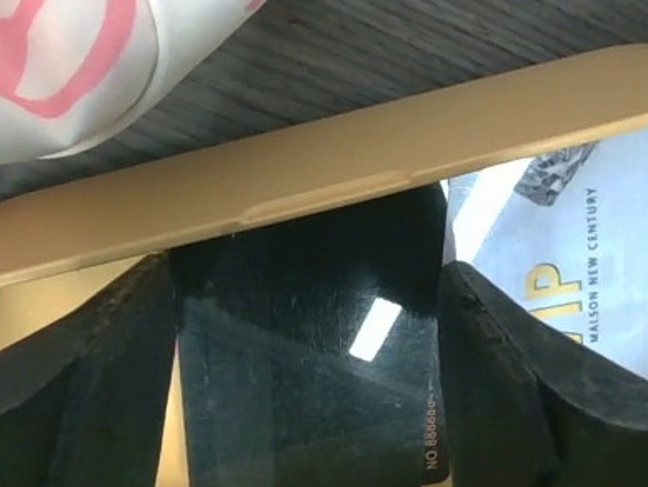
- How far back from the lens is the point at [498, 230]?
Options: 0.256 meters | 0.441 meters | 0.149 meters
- 0.149 meters
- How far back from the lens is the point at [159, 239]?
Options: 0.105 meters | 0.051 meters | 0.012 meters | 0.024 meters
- 0.105 meters
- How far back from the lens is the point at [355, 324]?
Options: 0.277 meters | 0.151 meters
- 0.151 meters
